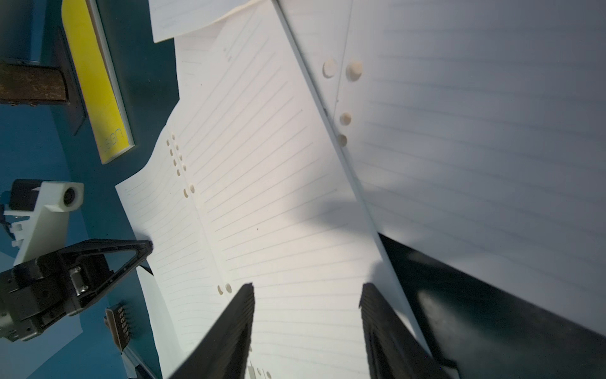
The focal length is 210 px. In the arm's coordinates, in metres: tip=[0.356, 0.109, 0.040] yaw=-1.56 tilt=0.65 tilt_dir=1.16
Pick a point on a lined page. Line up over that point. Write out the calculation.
Lined page: at (262, 197)
Going straight down, the gripper lands at: (333, 270)
Offset right in the image: about -0.052 m
Offset up in the image: about 0.032 m
Image right, in the arm's axes = (cos(yaw), sin(yaw)) = (cos(-1.56), sin(-1.56)) = (0.011, -1.000)
Image up, in the arm's axes = (-sin(yaw), cos(yaw)) = (1.000, 0.011)
Move = offset right * image right + offset up * image up = -0.052 * (0.011, -1.000) + 0.032 * (1.000, 0.011) = (0.031, 0.052) m
Goal = tip + move = (0.356, 0.109) + (0.031, 0.052) = (0.387, 0.161) m
Length of the move = sqrt(0.031^2 + 0.052^2) = 0.061 m
Lined up to begin with (within 0.02 m)? 0.061 >= 0.02, so no
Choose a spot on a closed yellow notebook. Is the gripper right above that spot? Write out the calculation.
Closed yellow notebook: at (98, 82)
Going straight down, the gripper lands at: (333, 270)
Offset right in the image: about -0.346 m
Offset up in the image: about 0.131 m
Image right, in the arm's axes = (cos(yaw), sin(yaw)) = (cos(-1.56), sin(-1.56)) = (0.011, -1.000)
Image up, in the arm's axes = (-sin(yaw), cos(yaw)) = (1.000, 0.011)
Move = offset right * image right + offset up * image up = -0.346 * (0.011, -1.000) + 0.131 * (1.000, 0.011) = (0.127, 0.347) m
Goal = tip + move = (0.356, 0.109) + (0.127, 0.347) = (0.483, 0.456) m
Length of the move = sqrt(0.127^2 + 0.347^2) = 0.370 m
Lined up (within 0.02 m)? 0.370 >= 0.02, so no
